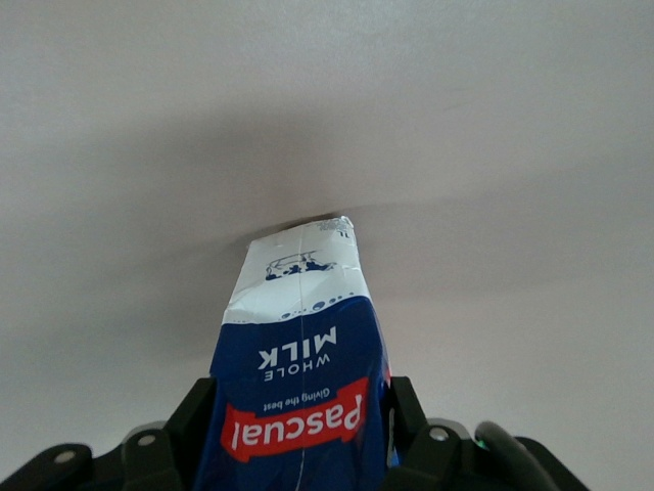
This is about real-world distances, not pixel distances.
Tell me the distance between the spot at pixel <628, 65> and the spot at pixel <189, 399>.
0.325 meters
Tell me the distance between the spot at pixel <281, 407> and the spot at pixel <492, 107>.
0.237 meters
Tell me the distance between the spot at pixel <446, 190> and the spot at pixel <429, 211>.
0.019 meters
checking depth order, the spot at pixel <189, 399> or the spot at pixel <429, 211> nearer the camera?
The spot at pixel <189, 399>
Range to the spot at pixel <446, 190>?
0.290 meters
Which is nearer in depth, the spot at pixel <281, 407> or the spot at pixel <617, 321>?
The spot at pixel <281, 407>
